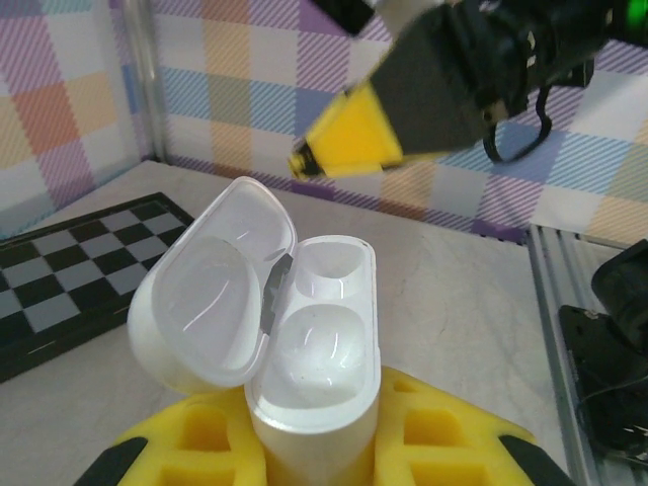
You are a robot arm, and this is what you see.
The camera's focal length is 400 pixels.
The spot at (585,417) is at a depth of 15 in.
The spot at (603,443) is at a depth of 14 in.
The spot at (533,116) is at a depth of 24 in.
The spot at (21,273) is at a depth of 17 in.
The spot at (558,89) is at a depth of 23 in.
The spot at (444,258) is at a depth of 23 in.
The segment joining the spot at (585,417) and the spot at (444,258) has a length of 10 in.
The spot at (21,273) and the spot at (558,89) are 29 in apart.
